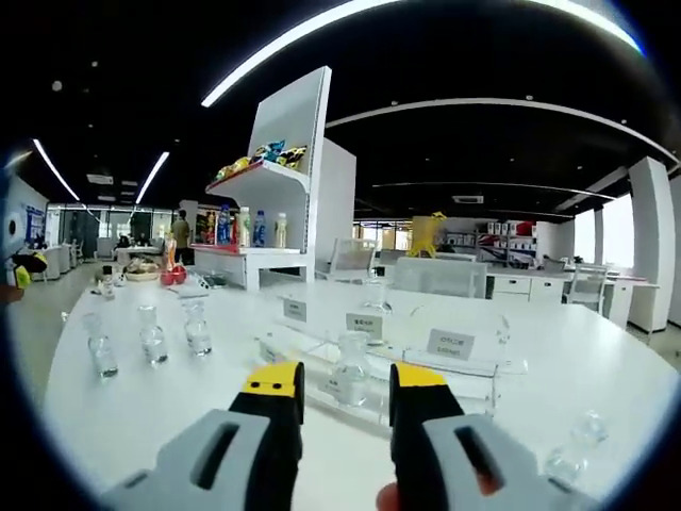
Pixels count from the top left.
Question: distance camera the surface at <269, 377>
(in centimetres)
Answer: 8 cm

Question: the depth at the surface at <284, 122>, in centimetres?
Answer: 121 cm

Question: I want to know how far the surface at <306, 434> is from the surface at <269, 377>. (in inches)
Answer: 7 in

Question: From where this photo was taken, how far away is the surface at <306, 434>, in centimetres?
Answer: 18 cm

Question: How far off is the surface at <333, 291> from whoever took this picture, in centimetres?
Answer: 96 cm

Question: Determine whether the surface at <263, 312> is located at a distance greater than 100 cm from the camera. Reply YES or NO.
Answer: NO

